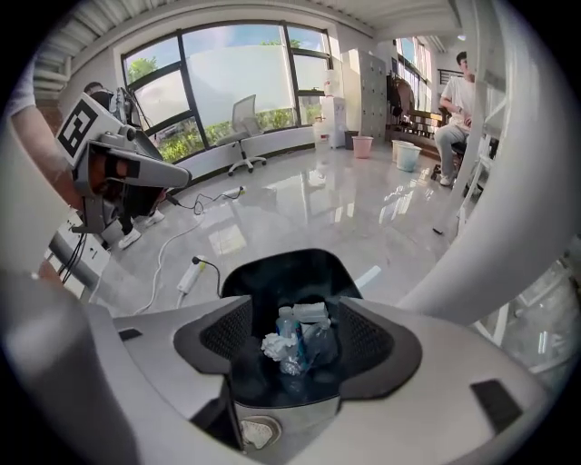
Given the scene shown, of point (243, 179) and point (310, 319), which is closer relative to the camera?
point (310, 319)

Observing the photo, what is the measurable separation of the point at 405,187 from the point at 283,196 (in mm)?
986

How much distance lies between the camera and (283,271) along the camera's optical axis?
277 mm

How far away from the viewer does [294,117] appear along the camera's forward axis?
212.7cm

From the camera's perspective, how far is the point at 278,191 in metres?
1.077

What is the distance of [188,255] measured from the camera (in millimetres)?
661

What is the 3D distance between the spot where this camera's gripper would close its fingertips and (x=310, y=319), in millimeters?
305

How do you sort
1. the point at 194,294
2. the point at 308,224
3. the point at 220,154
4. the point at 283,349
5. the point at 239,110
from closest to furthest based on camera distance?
1. the point at 283,349
2. the point at 194,294
3. the point at 308,224
4. the point at 239,110
5. the point at 220,154

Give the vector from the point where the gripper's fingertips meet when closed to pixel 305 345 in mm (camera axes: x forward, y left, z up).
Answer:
(193, -38, -250)

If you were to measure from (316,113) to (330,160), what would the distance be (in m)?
1.617

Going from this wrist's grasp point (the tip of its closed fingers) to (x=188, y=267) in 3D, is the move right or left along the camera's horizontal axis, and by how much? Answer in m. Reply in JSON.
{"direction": "left", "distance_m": 0.537}

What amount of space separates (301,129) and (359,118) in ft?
3.671

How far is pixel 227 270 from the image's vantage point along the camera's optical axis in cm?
56.1

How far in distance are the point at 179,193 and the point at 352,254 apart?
7.424 ft

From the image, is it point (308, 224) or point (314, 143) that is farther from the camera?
point (314, 143)

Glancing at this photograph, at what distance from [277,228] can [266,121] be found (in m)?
2.321

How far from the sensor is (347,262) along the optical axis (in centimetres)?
51.2

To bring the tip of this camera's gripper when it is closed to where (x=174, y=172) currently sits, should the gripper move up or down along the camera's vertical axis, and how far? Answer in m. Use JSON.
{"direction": "up", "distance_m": 0.120}

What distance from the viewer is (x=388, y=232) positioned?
0.591 metres

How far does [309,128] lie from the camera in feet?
6.881

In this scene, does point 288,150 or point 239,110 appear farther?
point 288,150

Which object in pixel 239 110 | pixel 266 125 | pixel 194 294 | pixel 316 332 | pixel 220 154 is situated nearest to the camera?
pixel 316 332

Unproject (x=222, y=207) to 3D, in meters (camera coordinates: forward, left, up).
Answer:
(1.016, 0.564, 0.188)

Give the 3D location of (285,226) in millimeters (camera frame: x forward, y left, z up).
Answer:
(728, 43, 24)

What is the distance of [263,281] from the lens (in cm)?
27.9

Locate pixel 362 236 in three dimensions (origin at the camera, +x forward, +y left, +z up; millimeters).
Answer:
(599, -322, -26)

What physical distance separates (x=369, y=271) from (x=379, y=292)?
3.64 inches
